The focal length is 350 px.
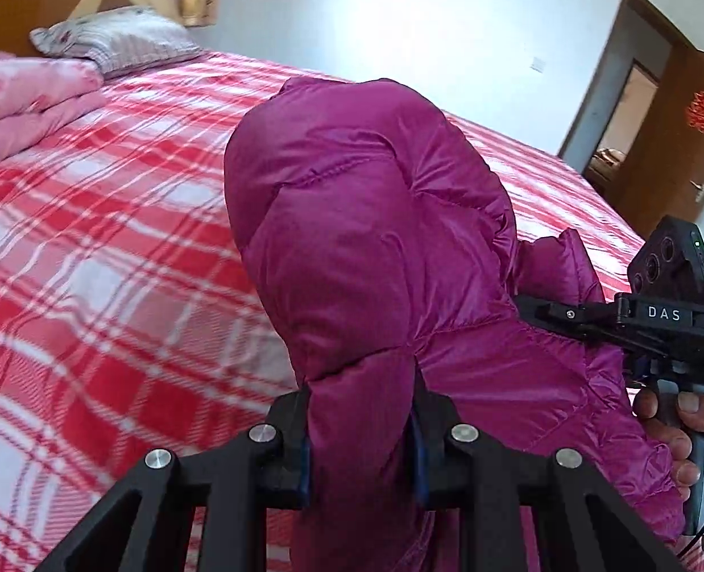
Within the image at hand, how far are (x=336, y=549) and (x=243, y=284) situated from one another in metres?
0.211

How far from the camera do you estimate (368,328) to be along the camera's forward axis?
9.9cm

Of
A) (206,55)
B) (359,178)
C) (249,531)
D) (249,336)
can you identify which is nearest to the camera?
(249,531)

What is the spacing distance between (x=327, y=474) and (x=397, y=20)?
2.190 meters

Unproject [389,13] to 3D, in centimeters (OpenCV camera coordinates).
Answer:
(20.7, -156.3, 155.0)

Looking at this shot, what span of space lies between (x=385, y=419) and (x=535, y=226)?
56.0 cm

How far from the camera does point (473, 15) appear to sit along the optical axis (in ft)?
4.952

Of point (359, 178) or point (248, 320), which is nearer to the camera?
point (359, 178)

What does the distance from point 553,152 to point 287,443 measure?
8.383ft

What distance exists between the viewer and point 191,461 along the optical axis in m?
0.069

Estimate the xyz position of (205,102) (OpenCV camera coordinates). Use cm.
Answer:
(-28.8, -35.4, 57.0)

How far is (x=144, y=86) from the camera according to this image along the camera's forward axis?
589 mm

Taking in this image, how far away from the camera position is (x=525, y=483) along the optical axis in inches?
2.40

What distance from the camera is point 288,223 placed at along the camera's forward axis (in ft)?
0.351

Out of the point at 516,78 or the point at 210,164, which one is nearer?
the point at 210,164

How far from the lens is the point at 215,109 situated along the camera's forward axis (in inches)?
21.62

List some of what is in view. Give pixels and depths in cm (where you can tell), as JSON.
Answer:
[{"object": "bed", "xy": [72, 237], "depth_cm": 23.4}, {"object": "pillow", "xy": [117, 38], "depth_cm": 57.5}, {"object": "jacket", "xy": [368, 248], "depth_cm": 10.5}, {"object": "door", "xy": [692, 135]}]

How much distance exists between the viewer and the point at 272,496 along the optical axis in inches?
2.60
